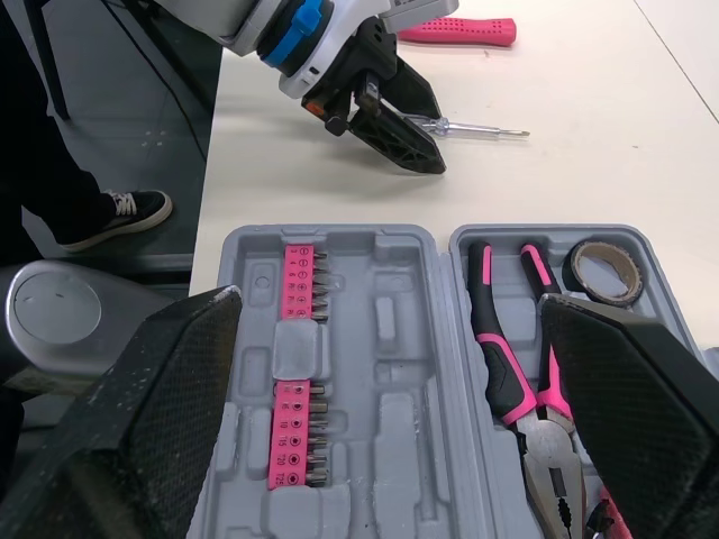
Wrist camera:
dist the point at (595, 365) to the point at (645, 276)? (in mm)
209 millimetres
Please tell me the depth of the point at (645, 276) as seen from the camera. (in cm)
24.8 centimetres
